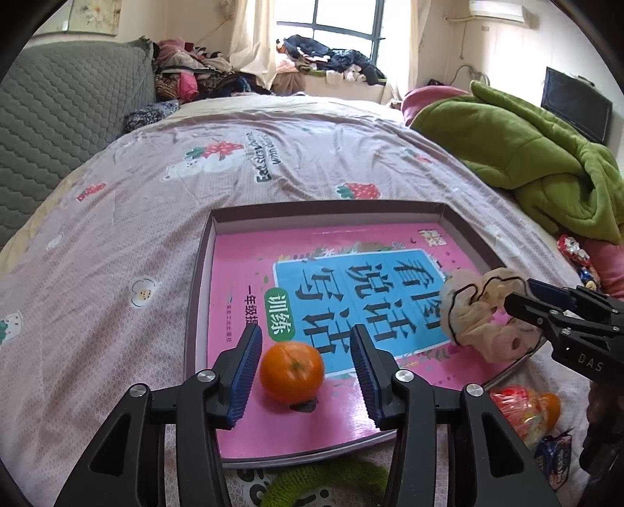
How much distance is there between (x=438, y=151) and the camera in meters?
0.507

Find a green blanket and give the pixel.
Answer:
(527, 155)

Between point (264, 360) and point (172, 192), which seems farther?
point (172, 192)

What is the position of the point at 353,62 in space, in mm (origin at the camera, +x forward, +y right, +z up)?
(1942, 503, 2306)

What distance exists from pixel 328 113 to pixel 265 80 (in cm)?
150.3

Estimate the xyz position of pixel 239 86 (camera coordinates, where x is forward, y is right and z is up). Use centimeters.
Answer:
(135.4, -50.7, 133.7)

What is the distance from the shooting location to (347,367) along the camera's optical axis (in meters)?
0.154

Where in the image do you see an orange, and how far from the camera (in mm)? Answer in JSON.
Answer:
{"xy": [292, 371], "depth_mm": 123}

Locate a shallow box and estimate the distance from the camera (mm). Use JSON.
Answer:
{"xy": [198, 296], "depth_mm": 165}

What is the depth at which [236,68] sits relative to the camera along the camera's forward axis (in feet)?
4.815

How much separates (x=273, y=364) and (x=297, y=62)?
2817mm

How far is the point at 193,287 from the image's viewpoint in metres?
0.159

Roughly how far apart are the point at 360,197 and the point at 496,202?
0.315 metres

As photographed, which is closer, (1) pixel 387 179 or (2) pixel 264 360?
(2) pixel 264 360

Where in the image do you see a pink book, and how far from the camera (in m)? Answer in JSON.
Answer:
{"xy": [241, 273], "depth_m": 0.211}

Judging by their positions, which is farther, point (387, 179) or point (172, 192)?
point (387, 179)

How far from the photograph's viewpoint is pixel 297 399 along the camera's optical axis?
0.125m

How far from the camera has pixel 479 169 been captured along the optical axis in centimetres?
48.3

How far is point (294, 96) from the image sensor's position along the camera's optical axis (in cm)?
118.3

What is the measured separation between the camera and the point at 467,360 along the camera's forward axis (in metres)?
0.156

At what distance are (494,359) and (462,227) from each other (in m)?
0.193
